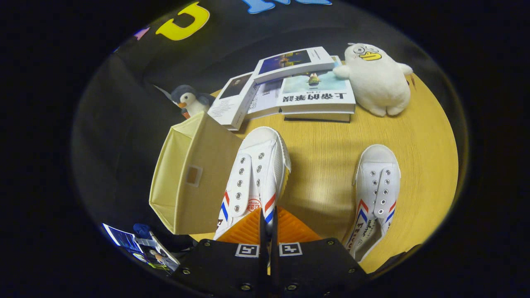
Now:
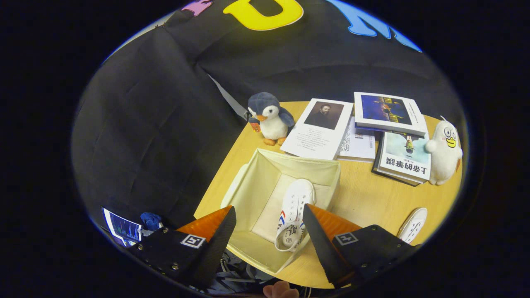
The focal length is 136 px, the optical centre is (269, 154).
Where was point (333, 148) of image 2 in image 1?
[236, 108]
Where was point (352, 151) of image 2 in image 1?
[259, 106]
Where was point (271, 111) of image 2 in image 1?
[186, 97]
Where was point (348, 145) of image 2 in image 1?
[255, 103]
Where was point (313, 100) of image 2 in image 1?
[230, 80]
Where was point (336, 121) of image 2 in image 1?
[242, 87]
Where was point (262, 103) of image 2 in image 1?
[179, 93]
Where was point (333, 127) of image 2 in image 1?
[238, 93]
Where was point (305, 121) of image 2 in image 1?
[220, 97]
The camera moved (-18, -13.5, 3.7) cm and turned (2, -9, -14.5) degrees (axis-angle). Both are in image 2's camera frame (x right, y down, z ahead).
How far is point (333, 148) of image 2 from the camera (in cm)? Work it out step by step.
Match in image 1: (236, 108)
Lens distortion: too large to triangulate
Estimated depth ≈ 35.1 cm
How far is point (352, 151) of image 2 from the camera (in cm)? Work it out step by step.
Match in image 1: (259, 106)
Lens distortion: too large to triangulate
Estimated depth ≈ 35.3 cm
